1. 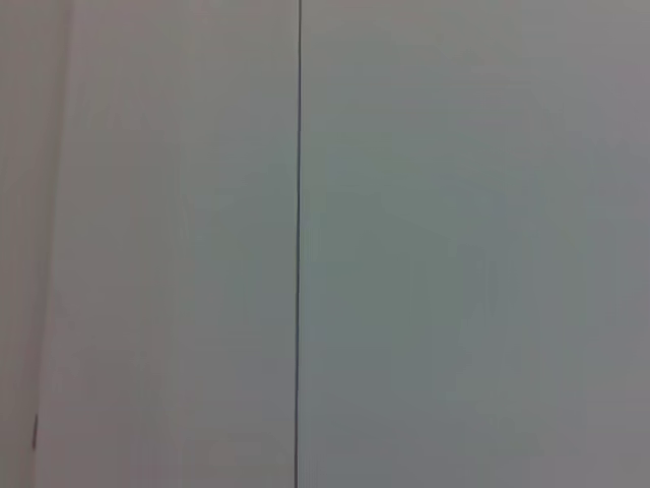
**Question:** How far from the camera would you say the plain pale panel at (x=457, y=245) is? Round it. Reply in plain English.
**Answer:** Maybe 55 centimetres.

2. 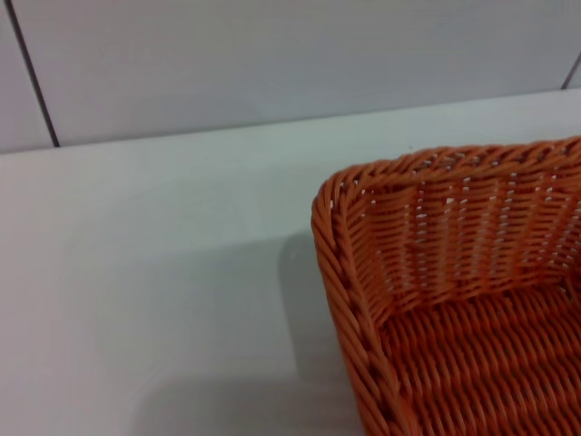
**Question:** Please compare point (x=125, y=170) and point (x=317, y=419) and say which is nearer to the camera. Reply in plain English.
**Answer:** Point (x=317, y=419).

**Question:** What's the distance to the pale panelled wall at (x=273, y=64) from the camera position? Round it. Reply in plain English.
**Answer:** Its depth is about 45 centimetres.

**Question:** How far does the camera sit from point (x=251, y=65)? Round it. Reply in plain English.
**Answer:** Close to 44 centimetres.

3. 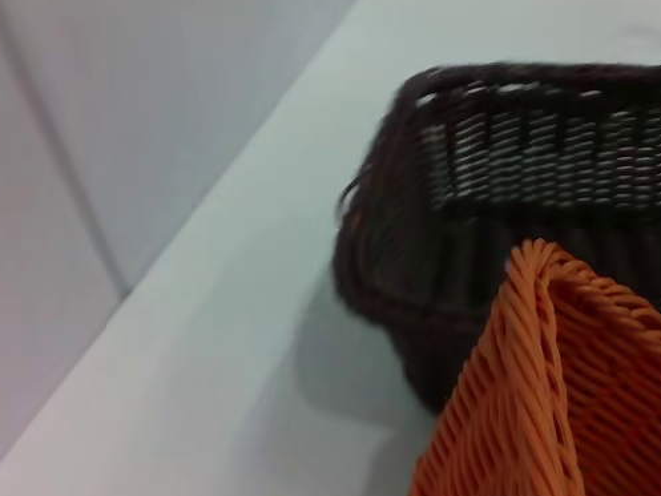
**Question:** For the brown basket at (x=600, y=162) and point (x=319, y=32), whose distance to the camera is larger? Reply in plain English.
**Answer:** Point (x=319, y=32), it's more distant.

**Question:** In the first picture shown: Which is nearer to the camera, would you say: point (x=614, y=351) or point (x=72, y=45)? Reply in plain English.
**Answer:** Point (x=614, y=351).

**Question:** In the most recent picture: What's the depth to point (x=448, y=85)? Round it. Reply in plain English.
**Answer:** Roughly 54 centimetres from the viewpoint.

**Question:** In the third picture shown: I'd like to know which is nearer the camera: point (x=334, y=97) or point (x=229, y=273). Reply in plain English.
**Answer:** Point (x=229, y=273), by the look of it.

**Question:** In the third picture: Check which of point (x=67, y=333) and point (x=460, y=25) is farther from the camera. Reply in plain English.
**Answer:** Probably point (x=460, y=25).

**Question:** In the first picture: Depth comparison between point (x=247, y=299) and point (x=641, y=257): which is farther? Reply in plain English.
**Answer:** I'd go with point (x=247, y=299).

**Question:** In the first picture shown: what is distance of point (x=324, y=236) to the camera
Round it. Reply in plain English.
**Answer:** 62 centimetres, roughly.

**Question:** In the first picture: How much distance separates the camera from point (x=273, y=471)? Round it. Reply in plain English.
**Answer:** It's about 62 centimetres away.

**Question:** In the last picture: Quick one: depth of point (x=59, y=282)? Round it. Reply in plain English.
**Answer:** I'd say 50 centimetres.

